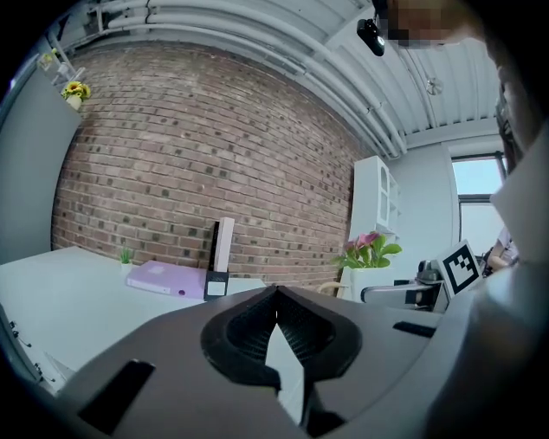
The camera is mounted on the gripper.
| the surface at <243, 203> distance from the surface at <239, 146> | 0.360 meters |
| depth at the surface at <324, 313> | 0.062 meters |
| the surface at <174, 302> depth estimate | 0.348 meters |
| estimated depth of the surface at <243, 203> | 0.761 meters |
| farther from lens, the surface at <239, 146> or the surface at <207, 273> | the surface at <239, 146> |
